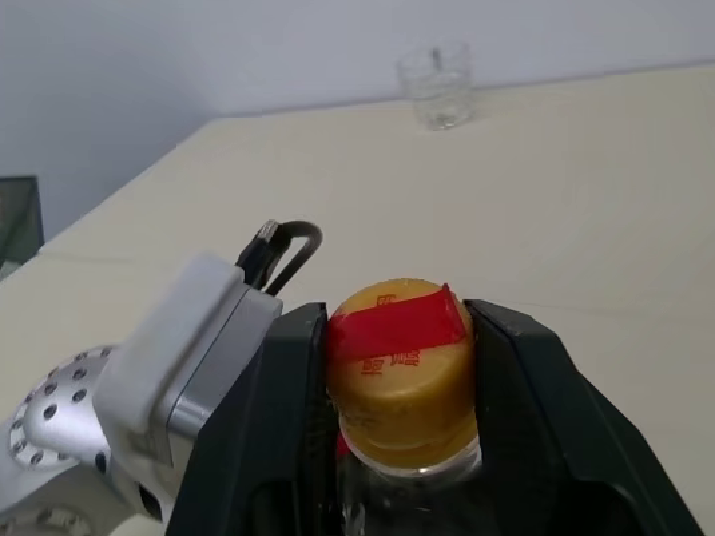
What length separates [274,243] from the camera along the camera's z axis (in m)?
0.159

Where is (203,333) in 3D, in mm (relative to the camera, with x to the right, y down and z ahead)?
(-36, 15, 124)

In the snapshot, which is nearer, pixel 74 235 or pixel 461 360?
pixel 461 360

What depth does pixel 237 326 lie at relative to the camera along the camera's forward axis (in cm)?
12.8

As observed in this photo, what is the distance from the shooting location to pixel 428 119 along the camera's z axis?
0.596 metres

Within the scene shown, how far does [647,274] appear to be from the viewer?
1.099 feet

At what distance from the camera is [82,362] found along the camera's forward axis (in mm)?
206

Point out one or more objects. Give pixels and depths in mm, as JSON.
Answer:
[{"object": "cap", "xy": [397, 356], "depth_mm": 89}]

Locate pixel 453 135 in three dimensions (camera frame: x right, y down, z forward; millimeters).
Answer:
(102, -141, 568)

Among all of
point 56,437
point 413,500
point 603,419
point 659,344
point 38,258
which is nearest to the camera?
point 603,419

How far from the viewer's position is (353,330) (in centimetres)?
9.2

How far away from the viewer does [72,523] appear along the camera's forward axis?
0.192 metres

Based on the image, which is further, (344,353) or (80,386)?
(80,386)

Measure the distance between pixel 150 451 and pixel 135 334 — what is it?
2.8 centimetres

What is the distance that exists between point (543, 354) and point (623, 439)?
0.014 metres

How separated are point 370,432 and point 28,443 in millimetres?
161

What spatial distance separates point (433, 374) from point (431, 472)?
1.00 inches

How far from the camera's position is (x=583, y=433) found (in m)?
0.064
